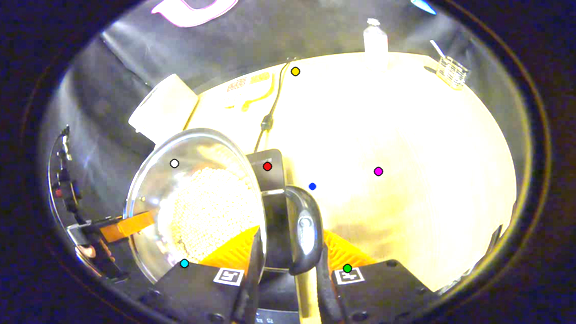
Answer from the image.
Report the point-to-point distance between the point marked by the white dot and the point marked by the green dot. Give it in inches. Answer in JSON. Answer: {"answer_in": 10.8}
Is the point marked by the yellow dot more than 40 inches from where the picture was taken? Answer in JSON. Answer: {"answer": false}
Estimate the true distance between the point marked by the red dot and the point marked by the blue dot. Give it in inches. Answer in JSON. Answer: {"answer_in": 3.0}
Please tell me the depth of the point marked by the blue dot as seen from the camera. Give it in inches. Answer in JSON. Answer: {"answer_in": 9.6}
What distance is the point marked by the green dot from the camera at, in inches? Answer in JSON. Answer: {"answer_in": 2.9}
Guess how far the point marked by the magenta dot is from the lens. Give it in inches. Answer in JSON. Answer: {"answer_in": 8.8}
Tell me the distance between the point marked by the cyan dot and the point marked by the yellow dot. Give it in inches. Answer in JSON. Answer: {"answer_in": 20.1}
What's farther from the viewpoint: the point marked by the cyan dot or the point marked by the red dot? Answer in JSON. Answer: {"answer": "point marked by the red dot"}
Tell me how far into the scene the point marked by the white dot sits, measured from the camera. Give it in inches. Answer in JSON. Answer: {"answer_in": 8.6}
